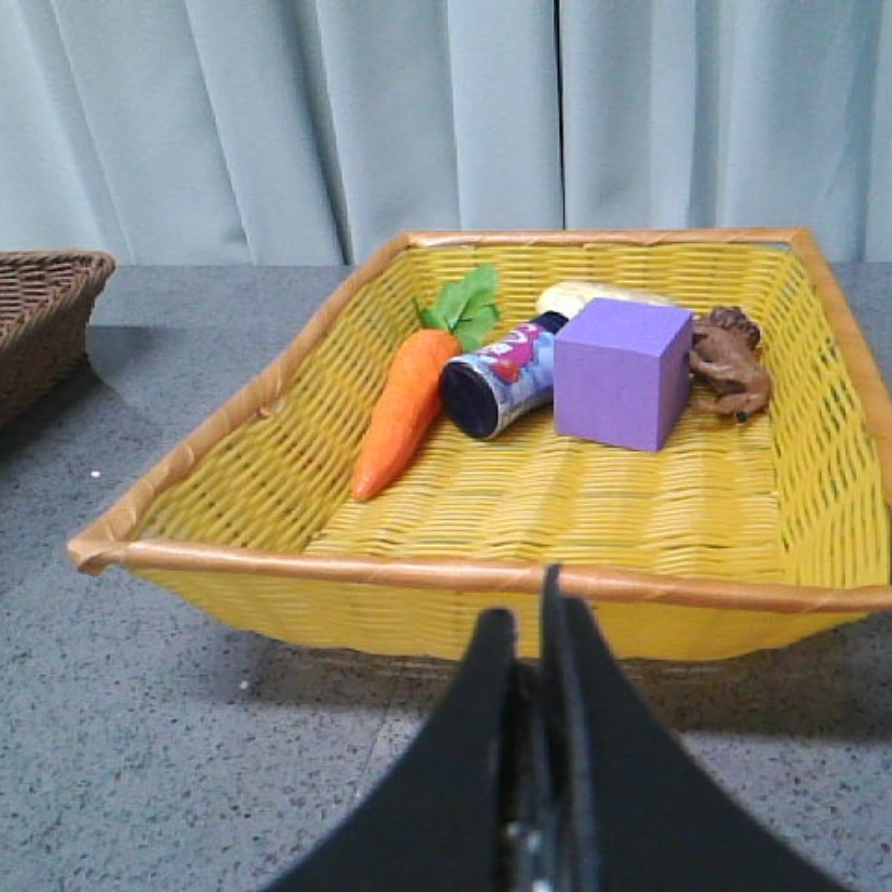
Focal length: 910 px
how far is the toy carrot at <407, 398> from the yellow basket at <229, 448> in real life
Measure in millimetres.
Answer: 113
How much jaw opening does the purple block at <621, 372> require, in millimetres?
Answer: 75
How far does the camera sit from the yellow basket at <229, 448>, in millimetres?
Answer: 412
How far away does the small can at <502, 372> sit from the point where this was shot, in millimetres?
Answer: 494
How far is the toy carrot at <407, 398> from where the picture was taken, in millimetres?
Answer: 497
